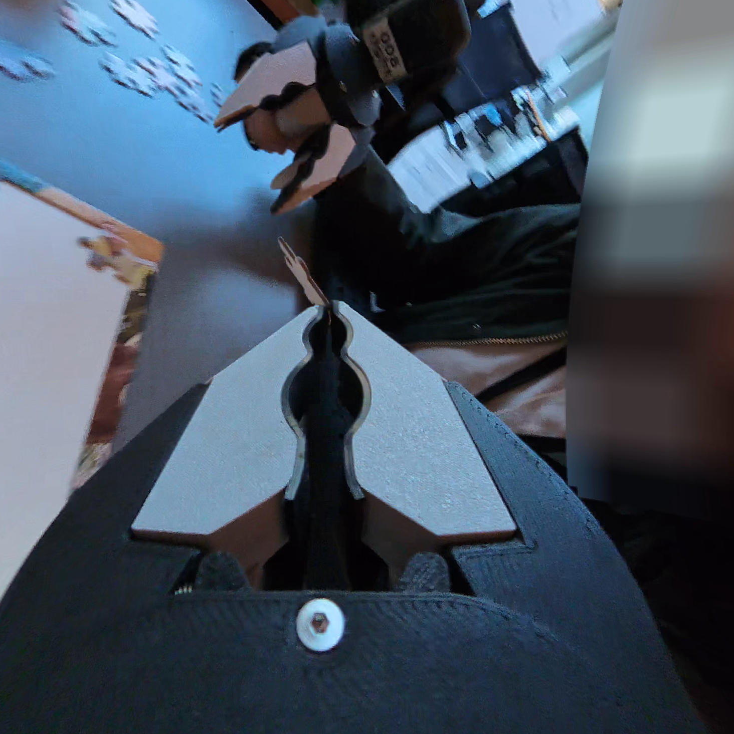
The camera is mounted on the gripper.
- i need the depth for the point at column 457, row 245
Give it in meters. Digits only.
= 0.503
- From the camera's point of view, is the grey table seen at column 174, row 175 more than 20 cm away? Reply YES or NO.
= YES
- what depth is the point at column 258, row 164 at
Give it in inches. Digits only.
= 18.1
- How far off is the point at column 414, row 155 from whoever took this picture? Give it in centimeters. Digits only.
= 319.6
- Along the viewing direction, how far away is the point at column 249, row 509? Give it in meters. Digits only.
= 0.068
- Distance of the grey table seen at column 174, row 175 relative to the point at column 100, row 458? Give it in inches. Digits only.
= 10.4
